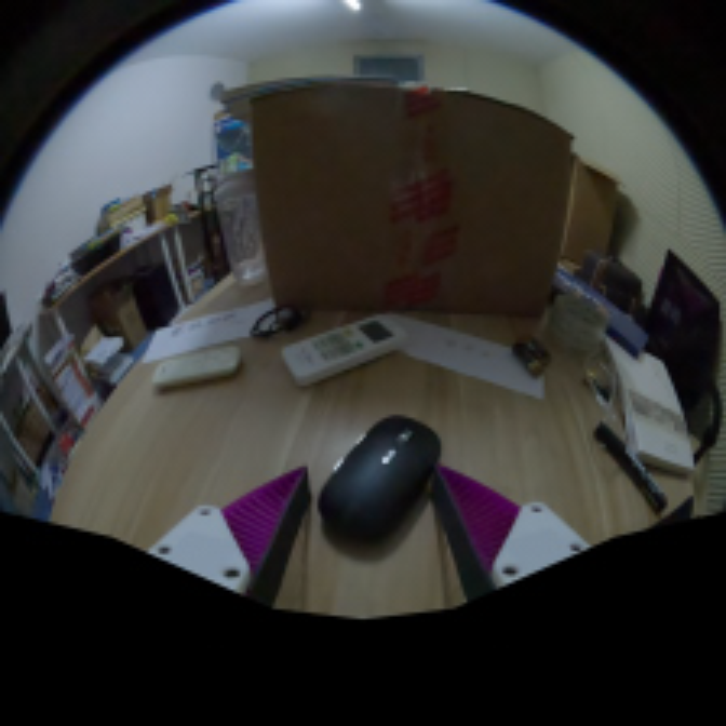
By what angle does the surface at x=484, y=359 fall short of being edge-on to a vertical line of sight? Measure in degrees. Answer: 90 degrees
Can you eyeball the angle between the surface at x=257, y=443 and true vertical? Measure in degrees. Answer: 90 degrees
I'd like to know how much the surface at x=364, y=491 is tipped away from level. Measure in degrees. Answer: 11 degrees
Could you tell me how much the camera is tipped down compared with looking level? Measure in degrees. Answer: 40 degrees
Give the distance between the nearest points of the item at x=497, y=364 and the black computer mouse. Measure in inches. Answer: 4.3 inches
